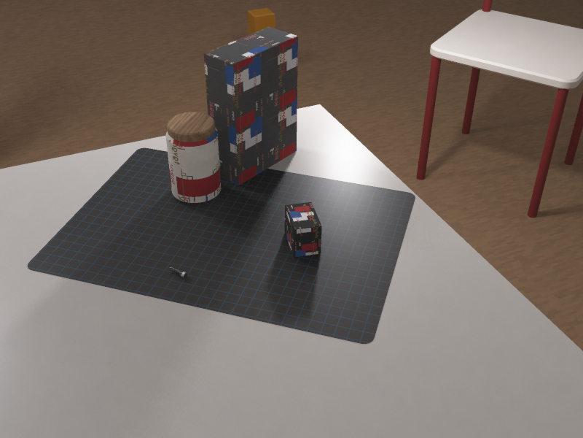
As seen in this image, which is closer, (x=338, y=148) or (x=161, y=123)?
(x=338, y=148)

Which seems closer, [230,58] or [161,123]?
[230,58]

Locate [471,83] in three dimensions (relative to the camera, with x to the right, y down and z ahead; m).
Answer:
(0.637, -0.477, 2.510)

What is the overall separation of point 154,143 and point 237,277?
0.41 metres

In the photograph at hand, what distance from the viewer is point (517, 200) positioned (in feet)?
7.46

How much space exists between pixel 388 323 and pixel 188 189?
391mm

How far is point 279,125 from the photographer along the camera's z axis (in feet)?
3.94

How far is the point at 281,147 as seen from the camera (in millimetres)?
1231

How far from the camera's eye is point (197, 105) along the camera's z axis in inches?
110.17

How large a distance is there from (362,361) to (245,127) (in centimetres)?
44.7

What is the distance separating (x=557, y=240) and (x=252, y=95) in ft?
4.35

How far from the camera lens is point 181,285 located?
3.198ft

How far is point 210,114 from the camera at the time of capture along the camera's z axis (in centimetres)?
114.1

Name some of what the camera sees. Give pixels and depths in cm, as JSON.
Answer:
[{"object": "box", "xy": [302, 229], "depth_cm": 100.0}]

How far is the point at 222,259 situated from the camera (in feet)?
3.35

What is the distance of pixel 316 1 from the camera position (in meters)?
3.79

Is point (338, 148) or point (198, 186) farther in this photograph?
point (338, 148)

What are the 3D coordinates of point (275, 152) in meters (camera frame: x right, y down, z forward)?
(-0.028, -0.113, 1.222)
